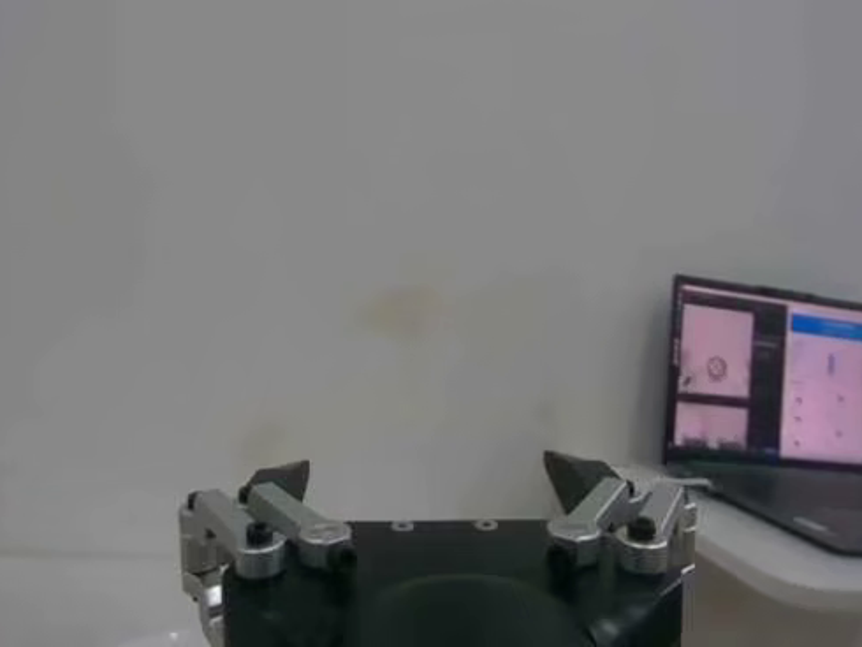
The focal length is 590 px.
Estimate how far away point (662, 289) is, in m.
0.79
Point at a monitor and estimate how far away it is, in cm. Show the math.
Location: (776, 350)
Edge pixels: (772, 460), (782, 290)
Size in the image = sqrt((782 - 772)^2 + (460 - 290)^2) = 170 px
Real size: about 23.0 cm
Depth = focal length * real size / size in the image = 590 * 23.0 / 170 = 79.8 cm
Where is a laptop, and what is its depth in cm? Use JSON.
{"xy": [776, 391], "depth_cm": 77.7}
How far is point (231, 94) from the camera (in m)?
0.68
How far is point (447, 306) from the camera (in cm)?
73.3
